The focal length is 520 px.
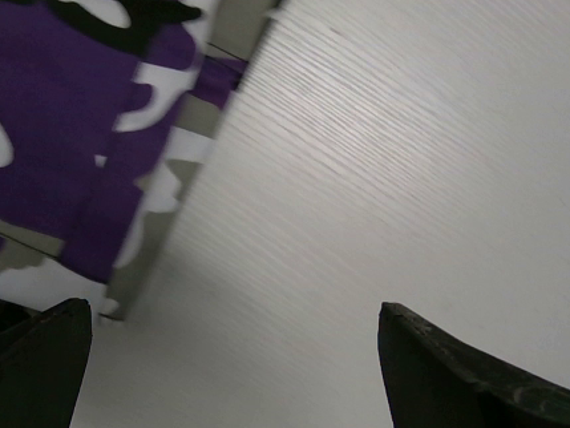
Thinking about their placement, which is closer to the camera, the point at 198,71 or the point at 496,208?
the point at 198,71

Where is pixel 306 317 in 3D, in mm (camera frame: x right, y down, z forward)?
(12, 62, 310)

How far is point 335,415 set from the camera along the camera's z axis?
0.318 meters

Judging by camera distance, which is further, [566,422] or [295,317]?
[295,317]

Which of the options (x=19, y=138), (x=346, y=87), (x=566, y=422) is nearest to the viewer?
(x=566, y=422)

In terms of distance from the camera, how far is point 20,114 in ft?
0.817

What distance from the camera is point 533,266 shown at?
12.71 inches

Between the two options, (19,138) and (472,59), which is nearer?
(19,138)

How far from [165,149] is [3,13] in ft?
0.320

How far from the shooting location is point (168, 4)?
24.6cm

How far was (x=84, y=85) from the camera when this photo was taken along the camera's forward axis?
9.87 inches

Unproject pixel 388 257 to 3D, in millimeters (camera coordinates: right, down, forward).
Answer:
(61, 26, 312)

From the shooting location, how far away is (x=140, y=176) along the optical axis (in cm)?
26.1

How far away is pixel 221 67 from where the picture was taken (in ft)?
0.857

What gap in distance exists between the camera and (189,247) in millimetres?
297

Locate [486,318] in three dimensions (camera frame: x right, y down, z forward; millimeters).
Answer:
(123, 64, 323)

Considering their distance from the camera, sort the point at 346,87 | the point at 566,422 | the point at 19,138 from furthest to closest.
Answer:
the point at 346,87 → the point at 19,138 → the point at 566,422

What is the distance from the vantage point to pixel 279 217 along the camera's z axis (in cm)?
30.2

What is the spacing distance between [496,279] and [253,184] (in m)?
0.158

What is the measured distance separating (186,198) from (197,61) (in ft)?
0.252

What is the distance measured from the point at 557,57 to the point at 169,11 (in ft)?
0.714

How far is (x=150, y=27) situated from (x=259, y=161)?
0.091 meters
